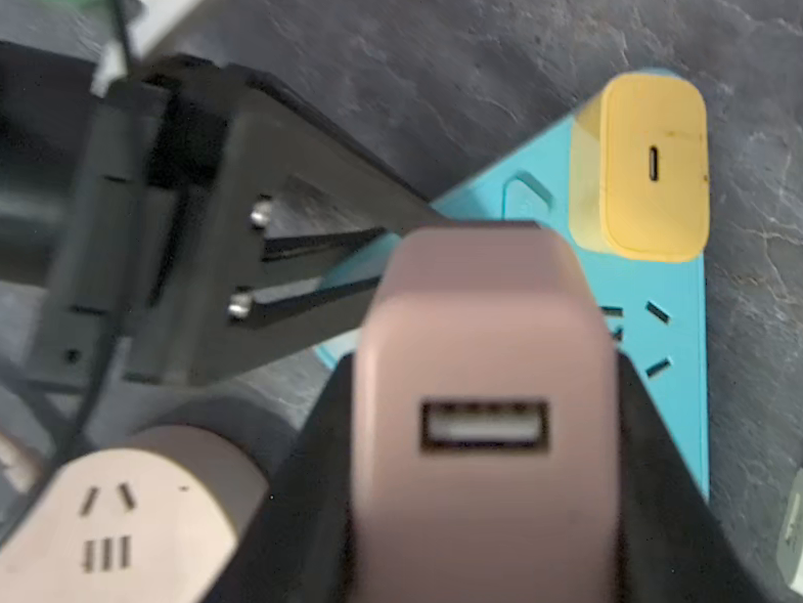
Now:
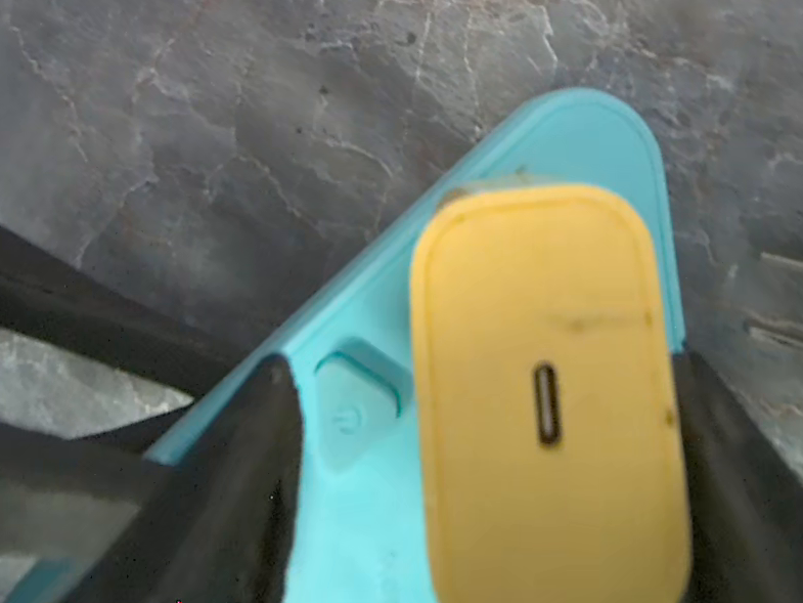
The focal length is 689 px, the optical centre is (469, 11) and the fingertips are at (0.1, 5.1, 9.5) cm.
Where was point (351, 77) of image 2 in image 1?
[496, 59]
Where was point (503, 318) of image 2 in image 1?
[639, 123]
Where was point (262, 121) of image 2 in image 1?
[434, 79]
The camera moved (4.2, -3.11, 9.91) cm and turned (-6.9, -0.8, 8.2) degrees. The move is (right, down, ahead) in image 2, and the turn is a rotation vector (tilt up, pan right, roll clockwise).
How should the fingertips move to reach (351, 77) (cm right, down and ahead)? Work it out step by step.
In image 1: (496, 59)
Lens distortion: small
Corrected for the turn = (496, 59) rotated by (6.9, 0.8, -8.2) degrees = (506, -29)
Disparity in x = 506 − 351 = 155 px
Pixels from centre = 506 − 469 = 37 px
Depth = (focal length × move right − pixels from centre × move ahead) / disparity = (689 × 4.2 − 37 × 9.91) / 155 = (2893.8 − 366.67) / 155 = 2527.13 / 155 = 16.3 cm
Right of the camera ≈ -2.8 cm
Down from the camera ≈ 1.4 cm
From the fingertips = (right, down, depth) − fingertips = (-2.8, 1.4, 16.3) − (0.1, 5.1, 9.5) = (-2.9, -3.7, 6.8) cm
Between the fingers? no
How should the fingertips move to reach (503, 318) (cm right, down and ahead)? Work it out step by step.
In image 1: (639, 123)
Lens distortion: small
Corrected for the turn = (639, 123) rotated by (6.9, 0.8, -8.2) degrees = (656, 14)
Disparity in y = 14 − 318 = -304 px
Pixels from centre = 14 − 11 = 3 px
Depth = (focal length × move down − pixels from centre × move ahead) / disparity = (689 × (-3.11) − 3 × 9.91) / (-304) = (-2142.79 − 29.73) / (-304) = -2172.52 / (-304) = 7.1 cm
Right of the camera ≈ 0.3 cm
Down from the camera ≈ 3.0 cm
From the fingertips = (right, down, depth) − fingertips = (0.3, 3.0, 7.1) − (0.1, 5.1, 9.5) = (0.2, -2.1, -2.4) cm
Between the fingers? no
